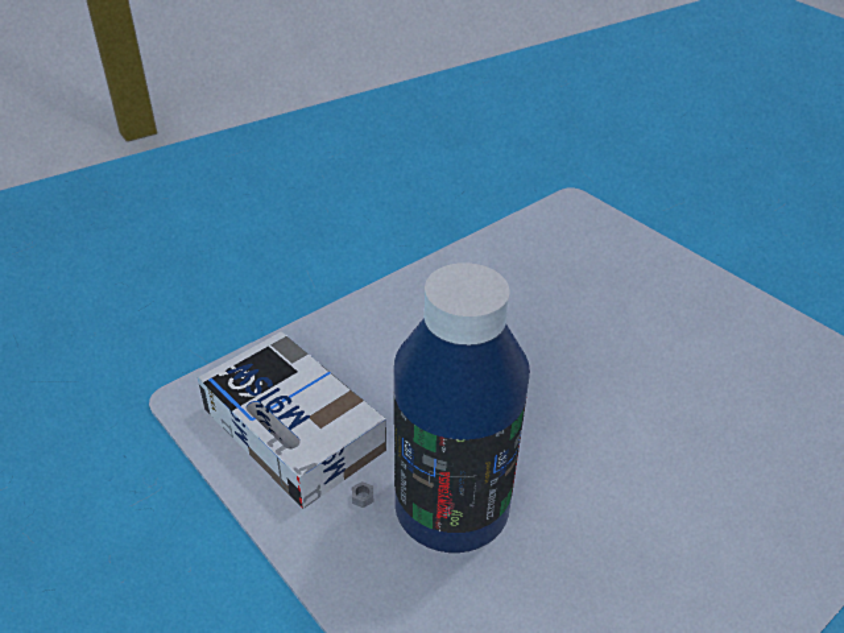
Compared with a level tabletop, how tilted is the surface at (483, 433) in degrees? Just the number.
89
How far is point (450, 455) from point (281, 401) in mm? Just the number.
109
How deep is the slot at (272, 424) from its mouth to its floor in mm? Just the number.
14
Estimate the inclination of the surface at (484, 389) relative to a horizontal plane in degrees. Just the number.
62
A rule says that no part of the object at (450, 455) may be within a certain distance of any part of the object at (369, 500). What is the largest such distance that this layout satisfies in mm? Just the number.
10
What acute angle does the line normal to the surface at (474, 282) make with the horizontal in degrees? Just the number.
90
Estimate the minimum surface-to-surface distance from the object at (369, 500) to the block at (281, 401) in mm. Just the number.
8
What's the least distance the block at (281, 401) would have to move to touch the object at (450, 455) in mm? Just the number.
17
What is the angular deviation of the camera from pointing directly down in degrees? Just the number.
49
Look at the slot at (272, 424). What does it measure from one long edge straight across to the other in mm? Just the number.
8
